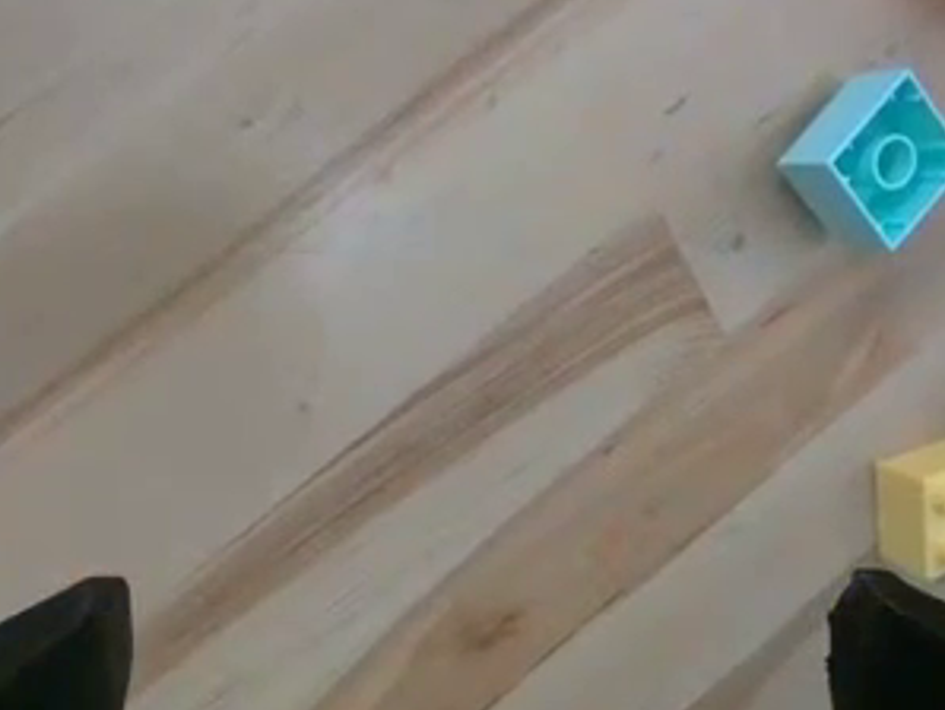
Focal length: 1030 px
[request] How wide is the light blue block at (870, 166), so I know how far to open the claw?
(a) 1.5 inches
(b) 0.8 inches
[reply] (a)
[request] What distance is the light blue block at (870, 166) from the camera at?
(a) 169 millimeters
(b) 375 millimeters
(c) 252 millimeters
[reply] (c)
